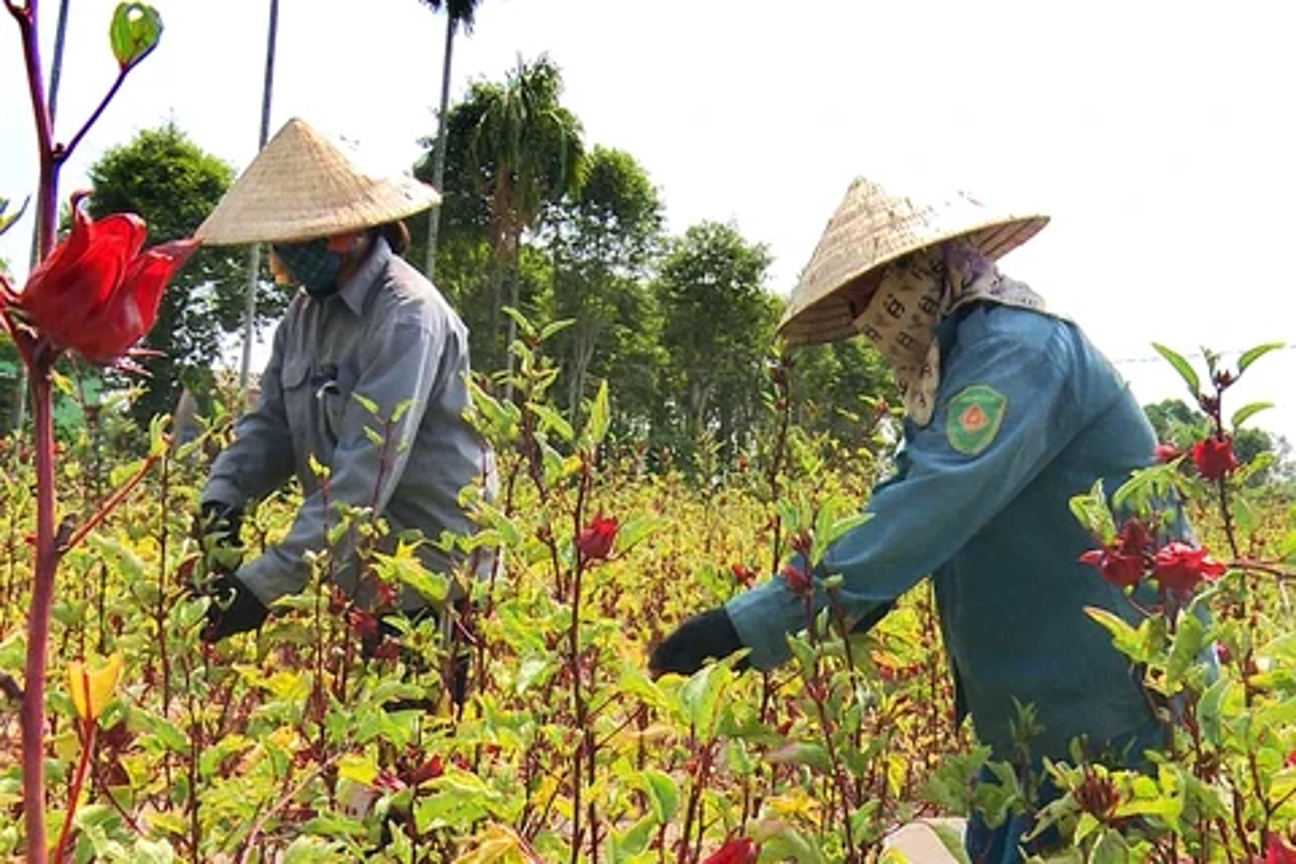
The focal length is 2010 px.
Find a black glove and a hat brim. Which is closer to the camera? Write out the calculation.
Black glove: at (697, 643), depth ~ 256.6 cm
Hat brim: at (862, 284), depth ~ 292.3 cm
Compare the depths: 256.6 < 292.3
Closer: black glove
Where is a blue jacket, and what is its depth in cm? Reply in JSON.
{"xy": [997, 530], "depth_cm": 288.4}
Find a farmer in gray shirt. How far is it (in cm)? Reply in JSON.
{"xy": [344, 384], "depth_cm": 362.6}
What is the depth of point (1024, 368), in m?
2.680
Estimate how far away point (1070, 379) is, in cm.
274.5
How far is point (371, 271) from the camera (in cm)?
364.9
